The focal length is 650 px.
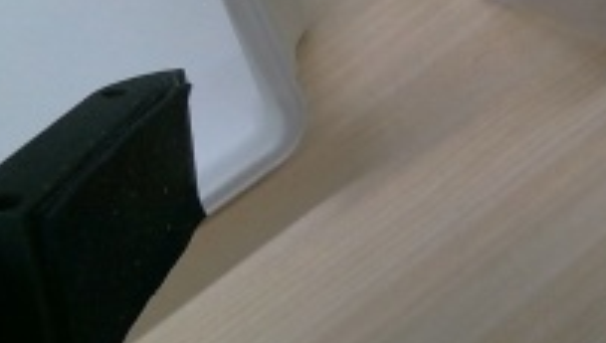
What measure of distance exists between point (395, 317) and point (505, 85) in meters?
0.085

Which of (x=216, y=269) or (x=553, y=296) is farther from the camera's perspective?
(x=216, y=269)

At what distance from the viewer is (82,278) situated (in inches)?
3.06

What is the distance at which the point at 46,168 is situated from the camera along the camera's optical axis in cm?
7.7

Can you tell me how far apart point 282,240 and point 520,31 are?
10.8 centimetres

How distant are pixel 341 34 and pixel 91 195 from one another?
0.545 feet

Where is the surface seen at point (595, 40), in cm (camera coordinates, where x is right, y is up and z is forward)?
(10.2, 4.5, 21.0)

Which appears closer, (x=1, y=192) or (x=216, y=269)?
(x=1, y=192)

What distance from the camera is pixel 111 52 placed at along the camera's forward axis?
0.249m

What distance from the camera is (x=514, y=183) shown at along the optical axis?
0.658 ft

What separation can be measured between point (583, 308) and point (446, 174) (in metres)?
0.058

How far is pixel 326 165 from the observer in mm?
216

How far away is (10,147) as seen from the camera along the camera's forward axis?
24.2 cm

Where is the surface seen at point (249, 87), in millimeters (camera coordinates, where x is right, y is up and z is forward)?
(-18, 30, 233)

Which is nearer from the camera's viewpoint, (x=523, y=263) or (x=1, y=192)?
(x=1, y=192)

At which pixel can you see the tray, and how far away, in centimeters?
(16, 13), 26.3 centimeters

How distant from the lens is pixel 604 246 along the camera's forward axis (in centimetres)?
18.8

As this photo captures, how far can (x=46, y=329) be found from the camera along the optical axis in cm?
7.5
